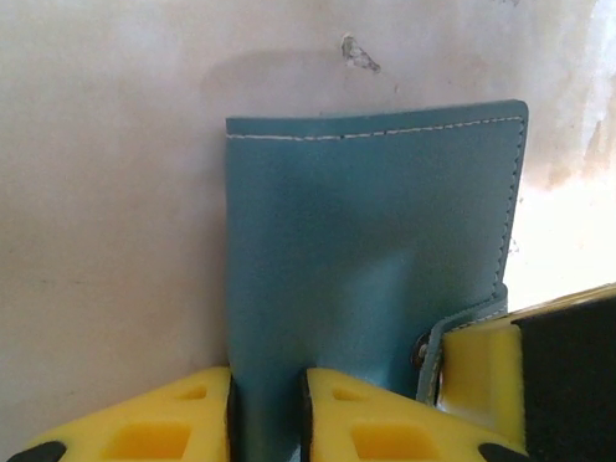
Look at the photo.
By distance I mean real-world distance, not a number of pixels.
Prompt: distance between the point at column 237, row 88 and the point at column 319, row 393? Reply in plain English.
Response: Close to 5 cm.

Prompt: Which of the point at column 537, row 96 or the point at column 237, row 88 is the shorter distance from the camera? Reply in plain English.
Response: The closer one is the point at column 237, row 88.

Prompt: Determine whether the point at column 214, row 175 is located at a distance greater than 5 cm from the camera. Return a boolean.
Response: true

